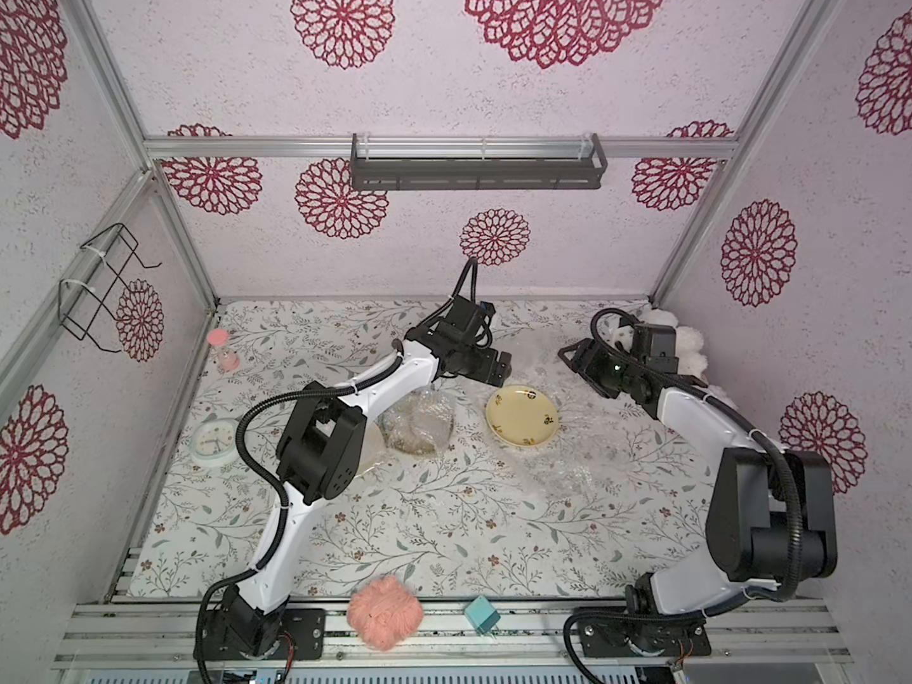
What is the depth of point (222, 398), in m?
1.05
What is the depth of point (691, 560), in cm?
58.4
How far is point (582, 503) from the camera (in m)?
0.90
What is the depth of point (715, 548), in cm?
50.1
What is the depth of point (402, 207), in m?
1.08
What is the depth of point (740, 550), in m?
0.46
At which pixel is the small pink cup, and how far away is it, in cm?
(229, 362), 108.9 cm
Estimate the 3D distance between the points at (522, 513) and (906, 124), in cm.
81.7
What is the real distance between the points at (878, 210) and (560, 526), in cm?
69.6
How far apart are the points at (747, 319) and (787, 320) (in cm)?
10.2
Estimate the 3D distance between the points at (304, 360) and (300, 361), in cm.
1.0
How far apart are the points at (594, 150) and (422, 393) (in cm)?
59.3
